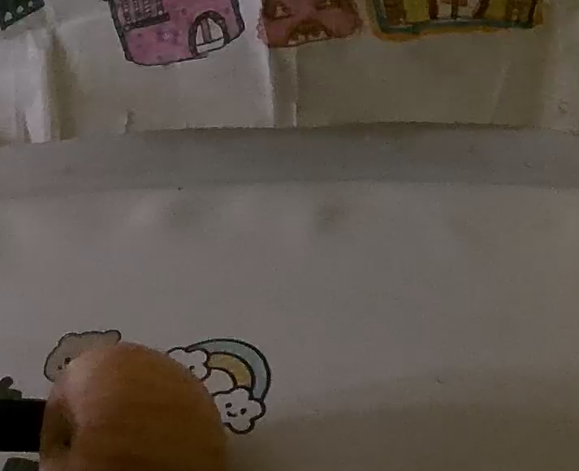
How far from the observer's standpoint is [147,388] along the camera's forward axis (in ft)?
0.515

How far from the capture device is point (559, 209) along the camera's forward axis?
11.09 inches

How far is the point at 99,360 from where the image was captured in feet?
0.538

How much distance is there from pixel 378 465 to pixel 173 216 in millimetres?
192

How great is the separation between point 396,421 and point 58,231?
24.1cm

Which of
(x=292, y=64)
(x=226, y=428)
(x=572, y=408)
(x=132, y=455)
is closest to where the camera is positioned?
(x=132, y=455)

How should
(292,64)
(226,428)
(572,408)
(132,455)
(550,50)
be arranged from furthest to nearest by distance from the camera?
(292,64)
(550,50)
(226,428)
(572,408)
(132,455)

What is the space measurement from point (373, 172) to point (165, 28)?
0.449 feet

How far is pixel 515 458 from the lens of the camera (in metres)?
0.179

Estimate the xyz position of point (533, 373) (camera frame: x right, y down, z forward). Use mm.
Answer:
(91, 49, 206)

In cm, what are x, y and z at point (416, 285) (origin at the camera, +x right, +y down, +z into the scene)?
(5.4, 2.1, 25.4)

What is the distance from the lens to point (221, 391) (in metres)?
0.226

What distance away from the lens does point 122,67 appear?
321 millimetres

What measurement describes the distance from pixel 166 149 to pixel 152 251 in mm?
69

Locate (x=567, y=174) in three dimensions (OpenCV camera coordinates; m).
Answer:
(0.146, -0.039, 0.297)

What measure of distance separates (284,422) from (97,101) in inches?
8.71

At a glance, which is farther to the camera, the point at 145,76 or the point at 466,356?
the point at 145,76

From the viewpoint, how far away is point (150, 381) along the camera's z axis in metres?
0.159

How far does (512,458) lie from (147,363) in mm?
122

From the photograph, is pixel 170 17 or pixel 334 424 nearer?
pixel 334 424

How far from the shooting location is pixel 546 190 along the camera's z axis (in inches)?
11.64

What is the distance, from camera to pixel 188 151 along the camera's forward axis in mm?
342

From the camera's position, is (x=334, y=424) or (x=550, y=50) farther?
(x=550, y=50)
